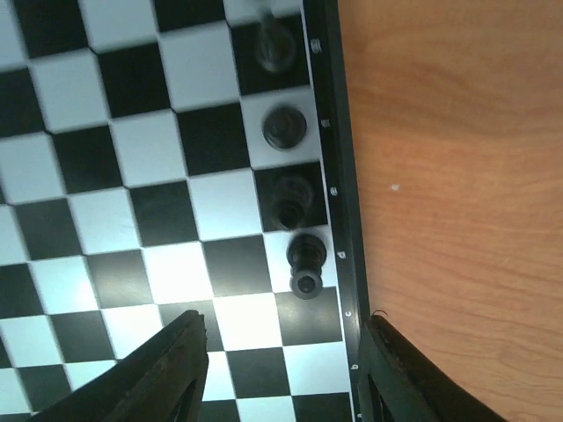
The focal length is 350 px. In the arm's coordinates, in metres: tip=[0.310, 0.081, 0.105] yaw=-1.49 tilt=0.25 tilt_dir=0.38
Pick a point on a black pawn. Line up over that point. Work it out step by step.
Black pawn: at (284, 127)
Spot straight below the gripper: (294, 276)
Offset right in the picture ≈ -0.006 m
Offset up in the picture ≈ 0.057 m
Picture right, in the arm's axes = (cos(yaw), sin(yaw)) = (cos(-1.49), sin(-1.49)) = (0.081, -0.997)
Picture up, in the arm's axes = (-sin(yaw), cos(yaw)) = (0.997, 0.081)
Move = offset right × picture right + offset up × picture up = -0.006 × (0.081, -0.997) + 0.057 × (0.997, 0.081) = (0.056, 0.011) m
New position = tip + move = (0.310, 0.081) + (0.056, 0.011) = (0.366, 0.092) m
Distance to move = √(0.056² + 0.011²) = 0.057 m
Already lined up (within 0.02 m)? 0.057 ≥ 0.02, so no
